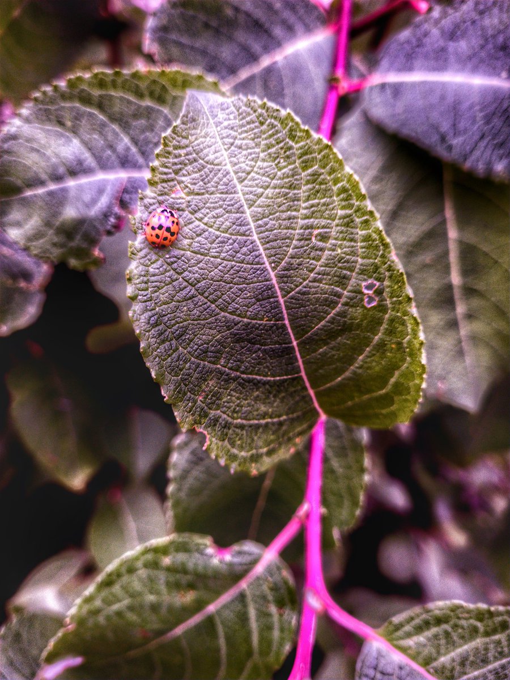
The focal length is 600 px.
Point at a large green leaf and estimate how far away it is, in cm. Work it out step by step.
Position in the image: (270, 287)
Opposite edges: (210, 96), (310, 428)
Apparent size = √((310 - 210)² + (428 - 96)²) = 347 px
Actual size ≈ 5.6 cm
Depth = focal length · actual size / apparent size = 600 · 5.6 / 347 = 9.7 cm
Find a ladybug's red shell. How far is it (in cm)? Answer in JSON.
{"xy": [162, 227], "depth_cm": 9.1}
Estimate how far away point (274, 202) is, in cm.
9.5
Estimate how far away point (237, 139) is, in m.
0.10
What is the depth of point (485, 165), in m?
0.12
